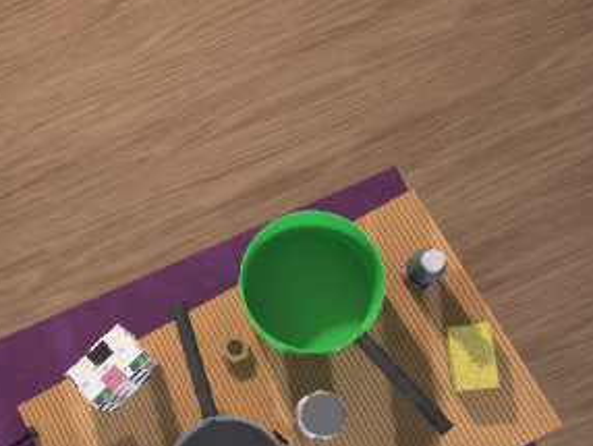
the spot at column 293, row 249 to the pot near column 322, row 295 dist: 8 centimeters.
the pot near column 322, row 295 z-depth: 137 centimeters.
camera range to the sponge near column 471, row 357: 133 centimeters.
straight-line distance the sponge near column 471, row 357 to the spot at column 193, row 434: 42 centimeters.
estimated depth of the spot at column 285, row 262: 138 centimeters.
